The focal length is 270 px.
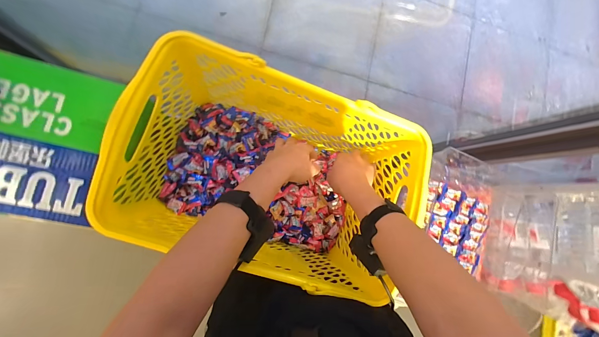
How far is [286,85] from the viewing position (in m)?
0.442

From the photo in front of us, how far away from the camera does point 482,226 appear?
0.617 metres

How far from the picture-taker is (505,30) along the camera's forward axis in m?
1.613

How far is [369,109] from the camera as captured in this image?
0.448 metres

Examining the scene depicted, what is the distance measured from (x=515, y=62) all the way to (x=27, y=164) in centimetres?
217.4

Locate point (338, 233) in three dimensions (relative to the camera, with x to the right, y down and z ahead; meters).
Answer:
(0.091, 0.151, 0.623)

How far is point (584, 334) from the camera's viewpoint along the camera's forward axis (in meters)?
1.357

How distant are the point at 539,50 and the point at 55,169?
7.733ft

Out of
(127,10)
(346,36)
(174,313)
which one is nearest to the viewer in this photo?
(174,313)

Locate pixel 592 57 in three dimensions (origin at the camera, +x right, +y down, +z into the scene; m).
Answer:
(1.865, -0.709, 1.715)

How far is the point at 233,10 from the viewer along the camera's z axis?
1334 millimetres

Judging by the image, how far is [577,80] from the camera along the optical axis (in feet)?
5.551

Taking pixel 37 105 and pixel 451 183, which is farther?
pixel 451 183

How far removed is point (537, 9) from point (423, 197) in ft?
6.840

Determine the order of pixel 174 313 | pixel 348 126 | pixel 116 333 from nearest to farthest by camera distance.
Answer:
pixel 116 333
pixel 174 313
pixel 348 126

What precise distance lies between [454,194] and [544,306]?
100.7 centimetres

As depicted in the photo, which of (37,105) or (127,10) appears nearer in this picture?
(37,105)

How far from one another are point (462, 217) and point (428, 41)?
1.242 metres

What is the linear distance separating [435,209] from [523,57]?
1.655 metres

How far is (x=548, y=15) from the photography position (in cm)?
170.7

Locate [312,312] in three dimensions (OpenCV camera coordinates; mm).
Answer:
(18, 195, 367)

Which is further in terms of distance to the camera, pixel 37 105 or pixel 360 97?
pixel 360 97

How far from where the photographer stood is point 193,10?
1283mm
